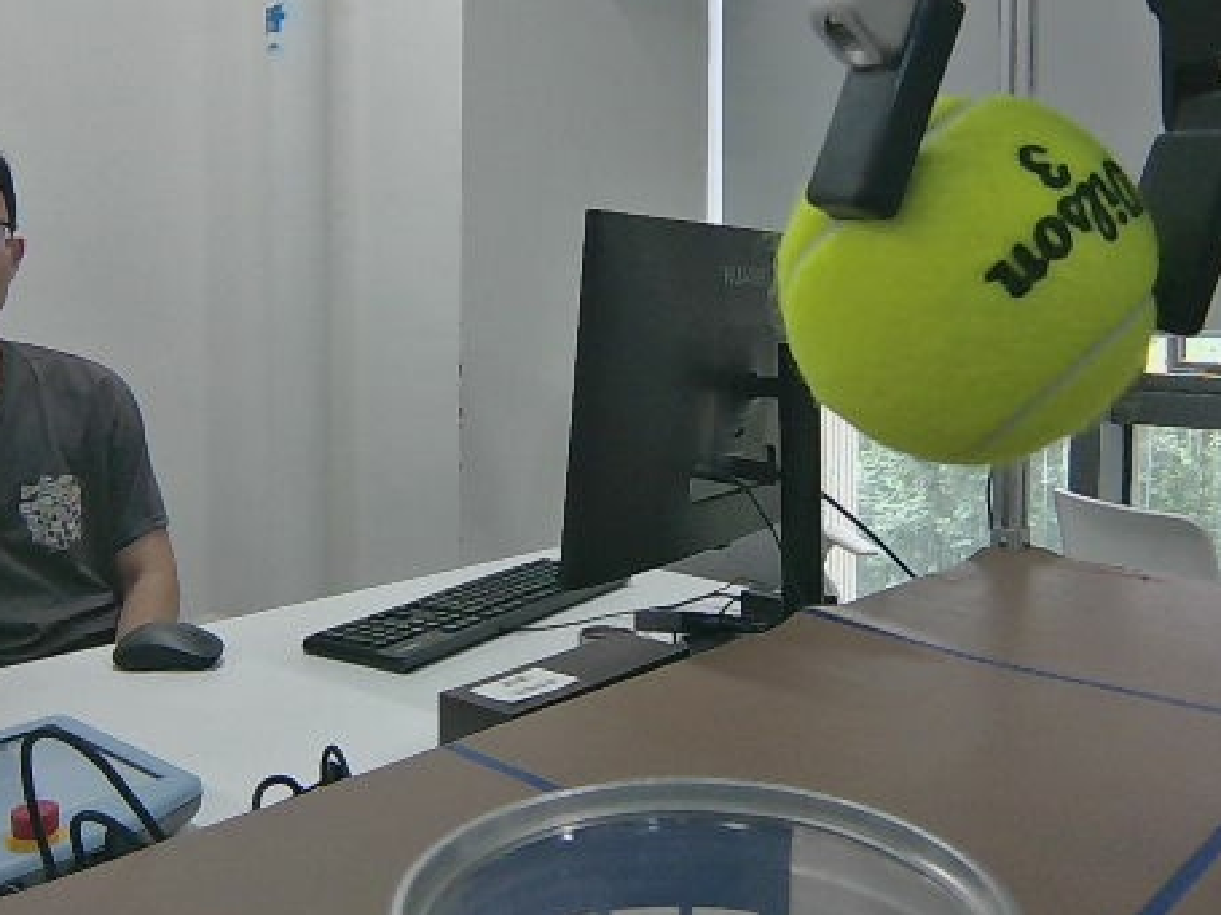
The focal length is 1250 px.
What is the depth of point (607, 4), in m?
2.690
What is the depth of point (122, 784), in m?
0.643
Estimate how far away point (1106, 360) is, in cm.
21.0
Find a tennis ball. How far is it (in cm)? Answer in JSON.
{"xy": [970, 328], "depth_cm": 20.4}
